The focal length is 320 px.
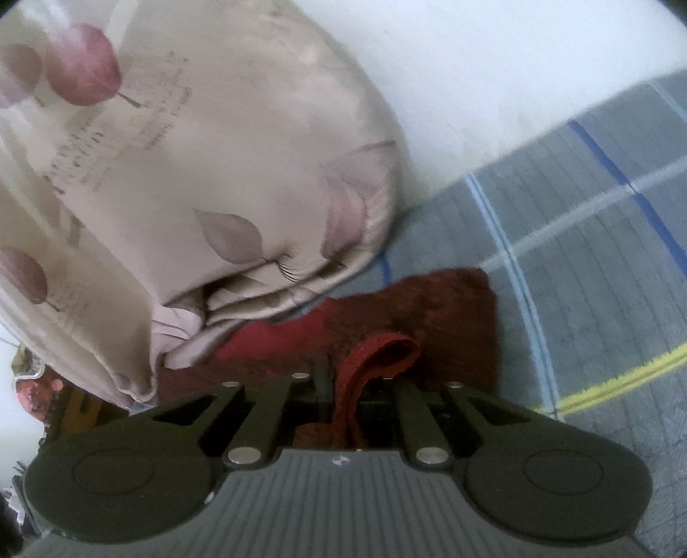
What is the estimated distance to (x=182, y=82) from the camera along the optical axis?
223 mm

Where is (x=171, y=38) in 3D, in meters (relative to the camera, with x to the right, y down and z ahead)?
(-0.144, -0.215, 0.184)

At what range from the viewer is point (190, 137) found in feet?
0.870

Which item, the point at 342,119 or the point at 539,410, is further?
the point at 342,119

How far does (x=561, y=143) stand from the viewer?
18.2 cm

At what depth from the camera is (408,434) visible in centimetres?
6.3

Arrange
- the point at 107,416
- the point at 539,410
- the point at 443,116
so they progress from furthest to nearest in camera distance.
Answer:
the point at 107,416 > the point at 443,116 > the point at 539,410

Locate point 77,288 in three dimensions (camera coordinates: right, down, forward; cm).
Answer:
(-47.6, 0.0, 44.2)

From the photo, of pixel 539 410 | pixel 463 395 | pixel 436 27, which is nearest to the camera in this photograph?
pixel 463 395

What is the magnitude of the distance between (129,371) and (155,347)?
0.320ft

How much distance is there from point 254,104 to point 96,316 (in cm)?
49.1

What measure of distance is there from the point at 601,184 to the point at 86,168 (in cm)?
43.4

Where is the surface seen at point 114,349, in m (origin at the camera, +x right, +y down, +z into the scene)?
(-0.428, 0.117, 0.498)

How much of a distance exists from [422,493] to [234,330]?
1.262 feet

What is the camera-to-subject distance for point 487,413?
0.073 meters

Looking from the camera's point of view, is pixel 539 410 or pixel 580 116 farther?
pixel 580 116

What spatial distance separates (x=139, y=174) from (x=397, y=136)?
24.9cm

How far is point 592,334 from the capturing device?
124 millimetres

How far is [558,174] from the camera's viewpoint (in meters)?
0.179

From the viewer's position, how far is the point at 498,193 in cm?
21.4

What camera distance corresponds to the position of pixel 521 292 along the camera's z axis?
172 mm

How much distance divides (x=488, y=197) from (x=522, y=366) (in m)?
0.134

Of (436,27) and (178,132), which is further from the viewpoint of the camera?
(178,132)
